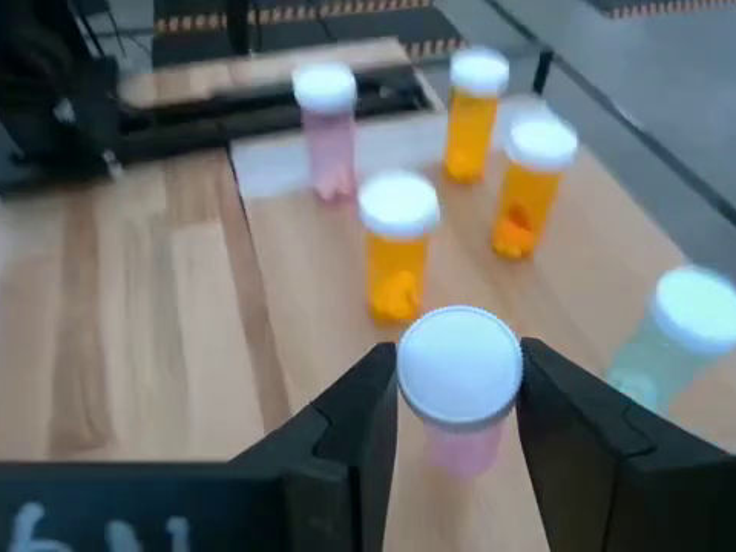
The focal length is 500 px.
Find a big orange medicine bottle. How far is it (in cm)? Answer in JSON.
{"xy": [479, 66], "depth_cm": 22.7}
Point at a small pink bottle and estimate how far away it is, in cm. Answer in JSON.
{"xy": [325, 85], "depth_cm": 21.0}
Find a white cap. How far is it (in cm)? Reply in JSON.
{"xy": [457, 345], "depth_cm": 10.1}
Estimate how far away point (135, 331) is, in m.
0.37
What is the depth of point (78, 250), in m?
0.41
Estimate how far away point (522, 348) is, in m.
0.10
